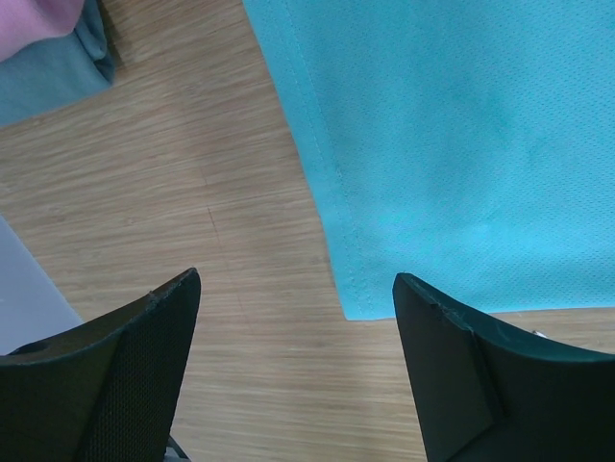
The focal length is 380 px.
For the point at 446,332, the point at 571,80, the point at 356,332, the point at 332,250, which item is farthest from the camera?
the point at 356,332

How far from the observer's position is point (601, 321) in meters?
0.19

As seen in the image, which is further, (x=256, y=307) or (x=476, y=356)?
(x=256, y=307)

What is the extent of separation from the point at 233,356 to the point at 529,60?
0.851ft

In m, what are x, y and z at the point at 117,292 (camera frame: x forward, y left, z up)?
(0.287, 0.146, -0.045)

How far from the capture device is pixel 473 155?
6.34 inches

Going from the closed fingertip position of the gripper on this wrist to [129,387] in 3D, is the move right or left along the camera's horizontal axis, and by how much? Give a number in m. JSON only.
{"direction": "left", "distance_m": 0.038}

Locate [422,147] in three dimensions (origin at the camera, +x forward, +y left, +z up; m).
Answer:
(0.166, -0.050, 0.038)

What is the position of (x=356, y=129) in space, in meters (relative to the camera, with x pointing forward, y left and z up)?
(0.169, -0.022, 0.047)

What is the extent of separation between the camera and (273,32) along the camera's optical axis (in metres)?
0.16

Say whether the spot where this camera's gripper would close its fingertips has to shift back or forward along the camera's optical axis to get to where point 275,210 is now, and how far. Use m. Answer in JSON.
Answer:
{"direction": "forward", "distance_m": 0.057}

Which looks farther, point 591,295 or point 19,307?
point 19,307

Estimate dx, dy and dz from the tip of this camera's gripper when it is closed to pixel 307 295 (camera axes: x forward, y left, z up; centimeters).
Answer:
(8.4, -0.2, -2.1)

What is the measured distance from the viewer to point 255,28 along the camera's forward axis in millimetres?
159

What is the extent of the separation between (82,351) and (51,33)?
0.12 meters

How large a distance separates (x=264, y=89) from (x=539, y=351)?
0.487 ft

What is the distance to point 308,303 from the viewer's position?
23.7cm

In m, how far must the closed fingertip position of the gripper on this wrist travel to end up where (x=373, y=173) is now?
0.06

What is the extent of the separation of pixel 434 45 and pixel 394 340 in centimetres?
16.4

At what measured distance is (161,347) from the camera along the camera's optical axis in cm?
10.6

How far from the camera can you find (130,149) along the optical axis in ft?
0.69

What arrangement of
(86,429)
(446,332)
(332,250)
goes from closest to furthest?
(86,429) → (446,332) → (332,250)

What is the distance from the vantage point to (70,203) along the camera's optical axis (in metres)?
0.25

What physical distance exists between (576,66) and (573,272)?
93 mm

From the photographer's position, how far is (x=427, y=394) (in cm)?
11.1

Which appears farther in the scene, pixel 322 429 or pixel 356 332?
pixel 322 429

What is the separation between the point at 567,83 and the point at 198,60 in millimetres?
153
